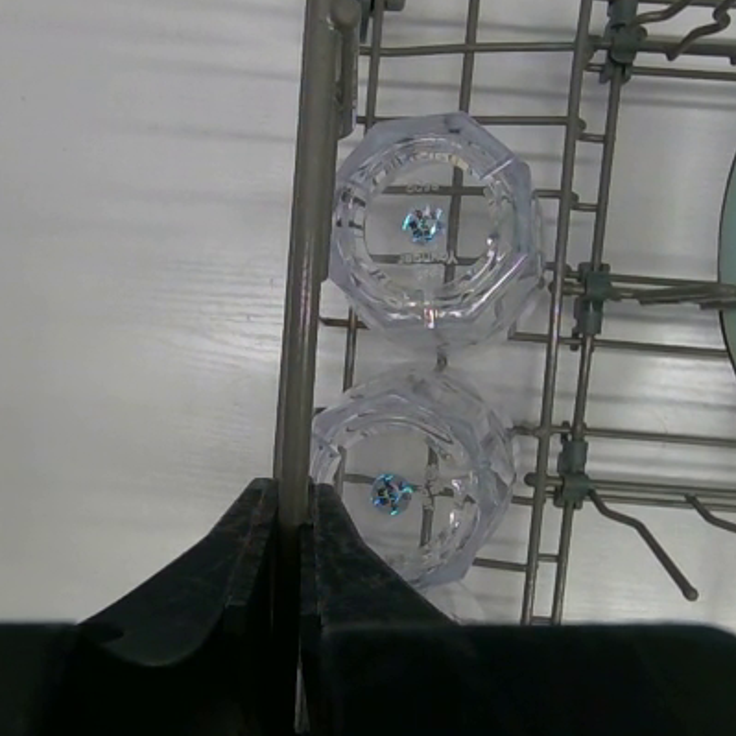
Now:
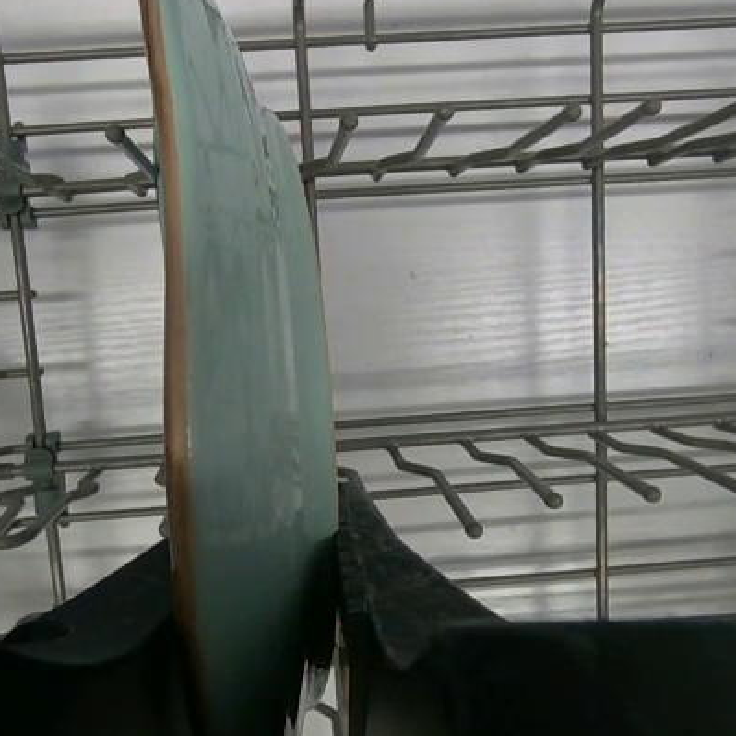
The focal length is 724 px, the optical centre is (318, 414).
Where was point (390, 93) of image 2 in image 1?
out of view
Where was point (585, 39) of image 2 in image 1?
out of view
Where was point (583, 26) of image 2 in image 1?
out of view
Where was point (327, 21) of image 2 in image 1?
out of view
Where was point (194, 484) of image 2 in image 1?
moved
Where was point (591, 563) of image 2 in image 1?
out of view
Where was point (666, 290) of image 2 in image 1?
out of view
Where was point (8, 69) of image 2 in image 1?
out of view
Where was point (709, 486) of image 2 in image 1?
out of view
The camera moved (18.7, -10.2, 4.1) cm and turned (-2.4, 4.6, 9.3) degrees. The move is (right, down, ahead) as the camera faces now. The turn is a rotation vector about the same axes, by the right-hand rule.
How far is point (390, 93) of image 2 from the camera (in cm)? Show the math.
Match in image 1: out of view, so can't triangulate
Depth ≈ 29.5 cm
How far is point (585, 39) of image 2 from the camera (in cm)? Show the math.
Match in image 1: out of view, so can't triangulate
Depth ≈ 29.7 cm
